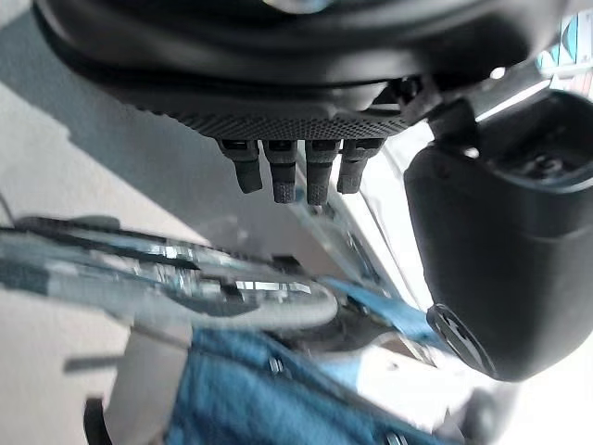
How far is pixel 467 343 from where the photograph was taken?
0.281ft

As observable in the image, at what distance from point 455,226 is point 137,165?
706 mm

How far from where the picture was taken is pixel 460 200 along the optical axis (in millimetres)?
63

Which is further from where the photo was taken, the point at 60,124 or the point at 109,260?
the point at 60,124

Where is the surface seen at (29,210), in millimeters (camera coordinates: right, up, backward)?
(-506, 37, -505)

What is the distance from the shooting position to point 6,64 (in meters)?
0.458

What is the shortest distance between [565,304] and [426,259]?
0.032m

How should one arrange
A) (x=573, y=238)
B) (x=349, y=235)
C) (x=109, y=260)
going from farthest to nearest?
(x=349, y=235) → (x=109, y=260) → (x=573, y=238)

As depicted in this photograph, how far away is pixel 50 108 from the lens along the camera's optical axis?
1.666 feet

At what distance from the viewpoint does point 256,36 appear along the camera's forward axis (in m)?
0.044

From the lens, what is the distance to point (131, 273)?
226 millimetres

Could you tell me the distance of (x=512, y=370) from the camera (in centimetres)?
7.5

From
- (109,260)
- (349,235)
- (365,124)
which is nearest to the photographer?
(365,124)

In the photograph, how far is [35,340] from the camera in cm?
53.8

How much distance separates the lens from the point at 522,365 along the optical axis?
2.82 inches

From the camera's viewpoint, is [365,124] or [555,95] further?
[365,124]

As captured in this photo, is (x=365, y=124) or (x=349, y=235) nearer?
(x=365, y=124)

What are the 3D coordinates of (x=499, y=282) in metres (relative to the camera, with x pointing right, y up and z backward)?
(0.044, -0.012, -0.065)

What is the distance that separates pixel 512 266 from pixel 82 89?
2.388 feet

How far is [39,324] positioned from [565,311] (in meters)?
0.766

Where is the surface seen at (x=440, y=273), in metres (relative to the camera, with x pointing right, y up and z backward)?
(0.037, -0.012, -0.081)

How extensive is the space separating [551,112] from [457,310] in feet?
0.175

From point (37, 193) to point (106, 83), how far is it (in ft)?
2.126
